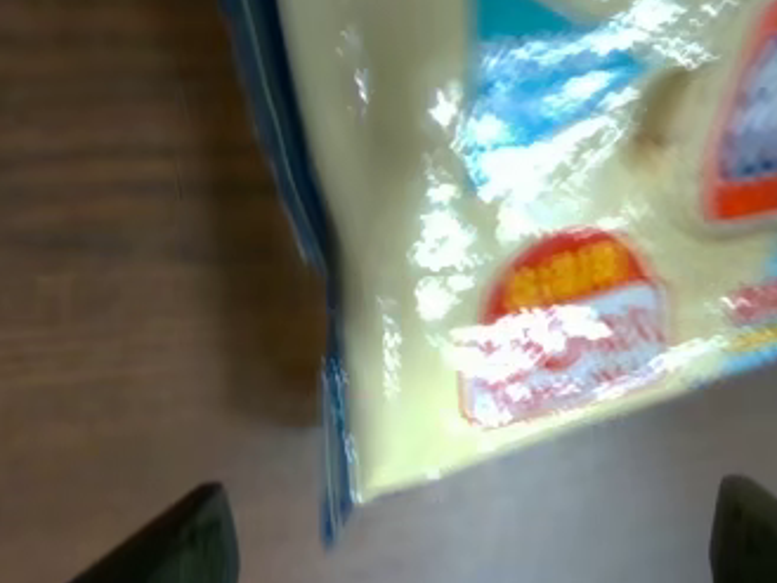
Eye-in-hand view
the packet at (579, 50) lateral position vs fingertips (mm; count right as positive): 15
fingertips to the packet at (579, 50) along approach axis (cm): 4
